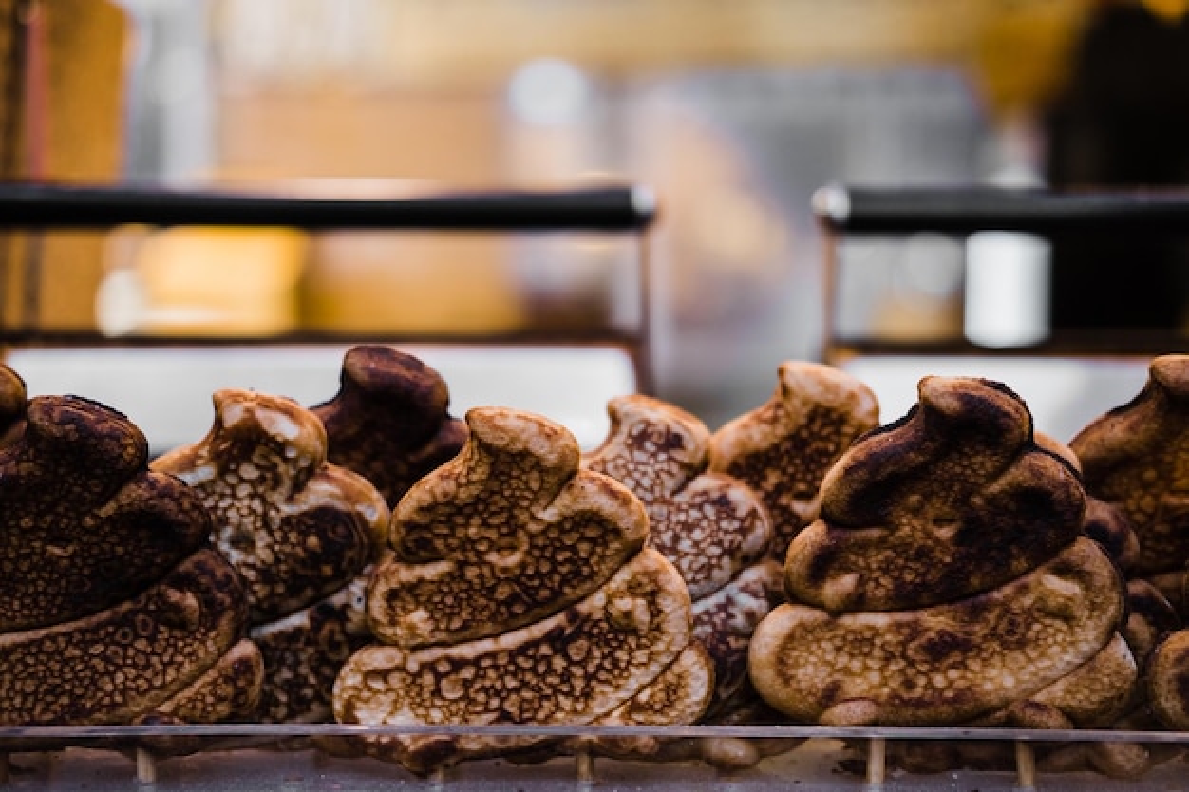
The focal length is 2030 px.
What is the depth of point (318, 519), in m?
0.529
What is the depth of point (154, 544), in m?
0.516
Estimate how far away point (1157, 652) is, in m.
0.520
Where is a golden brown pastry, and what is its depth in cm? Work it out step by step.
Pixel: (948, 580)
Edges: (751, 671), (1081, 519)
Size in the image = sqrt((1081 - 751)^2 + (671 - 519)^2) = 363 px
Actual size: about 9.3 cm
Distance = focal length * actual size / size in the image = 2030 * 9.3 / 363 = 52.0 cm
